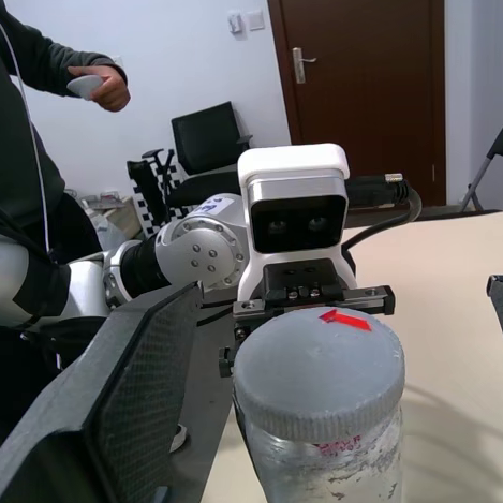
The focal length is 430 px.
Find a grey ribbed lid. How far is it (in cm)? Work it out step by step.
Location: (315, 381)
Opposite edges: (234, 375), (403, 375)
Apparent size = 403 - 234 = 169 px
Actual size ≈ 4.9 cm
Depth = focal length · actual size / apparent size = 430 · 4.9 / 169 = 12.5 cm
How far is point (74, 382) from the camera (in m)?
0.060
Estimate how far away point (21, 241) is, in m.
0.297
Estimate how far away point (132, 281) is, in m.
0.316
